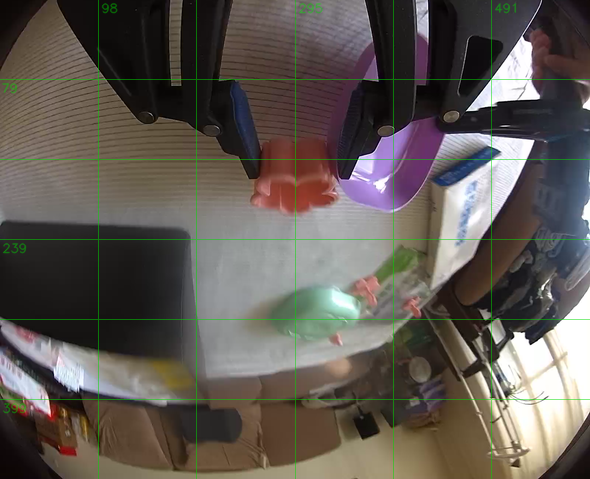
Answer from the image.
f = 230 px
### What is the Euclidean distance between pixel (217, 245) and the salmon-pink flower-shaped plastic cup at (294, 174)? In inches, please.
5 inches

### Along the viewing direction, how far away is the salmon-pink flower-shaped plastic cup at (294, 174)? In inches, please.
4 inches

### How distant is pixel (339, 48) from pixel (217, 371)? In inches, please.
23 inches

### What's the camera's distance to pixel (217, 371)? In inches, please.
17 inches

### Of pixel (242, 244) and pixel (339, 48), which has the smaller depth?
pixel (339, 48)

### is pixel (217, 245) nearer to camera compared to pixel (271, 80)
nope

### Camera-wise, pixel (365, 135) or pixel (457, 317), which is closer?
pixel (365, 135)

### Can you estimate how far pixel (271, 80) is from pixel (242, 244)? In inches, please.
6 inches

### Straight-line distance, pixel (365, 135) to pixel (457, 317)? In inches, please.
43 inches

